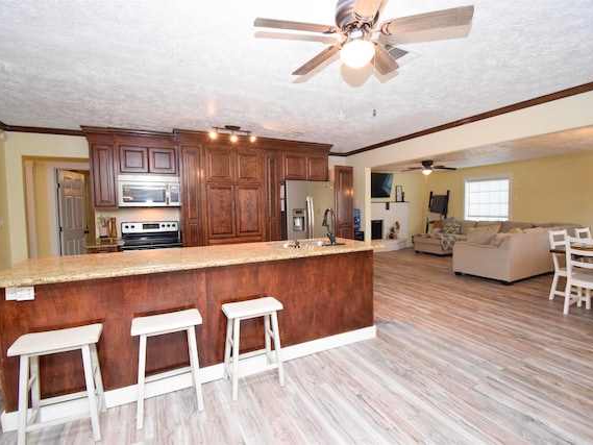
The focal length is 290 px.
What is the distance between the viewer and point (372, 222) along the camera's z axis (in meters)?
8.78

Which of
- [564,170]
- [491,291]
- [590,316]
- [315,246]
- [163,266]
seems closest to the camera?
[163,266]

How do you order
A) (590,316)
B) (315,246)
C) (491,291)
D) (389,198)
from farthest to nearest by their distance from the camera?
(389,198), (491,291), (590,316), (315,246)

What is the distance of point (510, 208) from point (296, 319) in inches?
297

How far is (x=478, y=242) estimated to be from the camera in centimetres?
515

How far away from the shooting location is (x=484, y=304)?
385cm

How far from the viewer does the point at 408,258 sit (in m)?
7.29

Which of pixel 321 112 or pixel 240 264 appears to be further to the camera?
pixel 321 112

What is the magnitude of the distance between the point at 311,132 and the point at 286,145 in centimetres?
63

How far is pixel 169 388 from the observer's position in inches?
85.0

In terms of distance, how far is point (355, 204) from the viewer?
6017 millimetres

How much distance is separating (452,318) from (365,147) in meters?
3.38

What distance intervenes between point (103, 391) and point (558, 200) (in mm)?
8828

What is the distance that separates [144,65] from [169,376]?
2381mm

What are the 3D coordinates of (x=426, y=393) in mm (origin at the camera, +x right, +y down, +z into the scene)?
(943, 1236, 2081)

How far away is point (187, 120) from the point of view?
3.68 metres

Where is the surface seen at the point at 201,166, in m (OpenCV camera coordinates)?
(-1.43, -0.85, 4.34)

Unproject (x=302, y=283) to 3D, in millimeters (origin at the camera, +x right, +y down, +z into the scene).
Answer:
(58, 566, 2652)

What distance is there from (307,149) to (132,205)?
2.93 m

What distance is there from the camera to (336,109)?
11.0 ft

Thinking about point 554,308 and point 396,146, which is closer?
point 554,308

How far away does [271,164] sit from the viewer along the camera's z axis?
4.84 meters

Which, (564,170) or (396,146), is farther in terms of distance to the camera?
(564,170)
